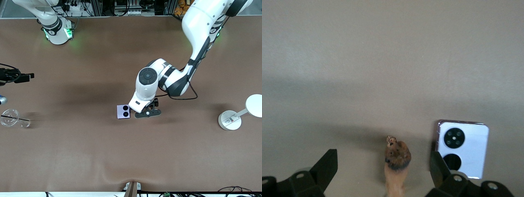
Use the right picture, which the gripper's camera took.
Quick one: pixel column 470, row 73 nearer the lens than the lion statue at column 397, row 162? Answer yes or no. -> No.
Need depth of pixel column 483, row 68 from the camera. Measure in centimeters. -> I'd say 23.2 centimeters.
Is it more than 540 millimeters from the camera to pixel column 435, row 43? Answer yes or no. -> No.
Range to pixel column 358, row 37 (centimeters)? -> Pixel column 358, row 37 sits about 22.8 centimeters away.
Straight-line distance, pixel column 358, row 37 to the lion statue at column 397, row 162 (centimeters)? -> Somewhere around 17.6 centimeters.
